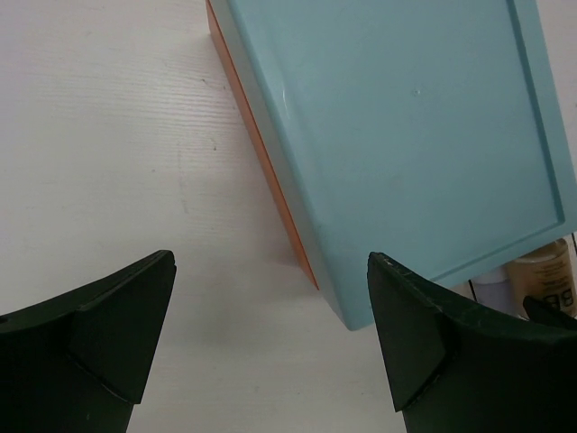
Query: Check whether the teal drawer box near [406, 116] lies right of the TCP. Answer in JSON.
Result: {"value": true}
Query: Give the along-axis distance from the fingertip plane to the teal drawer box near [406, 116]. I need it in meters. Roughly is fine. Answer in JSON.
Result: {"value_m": 0.09}
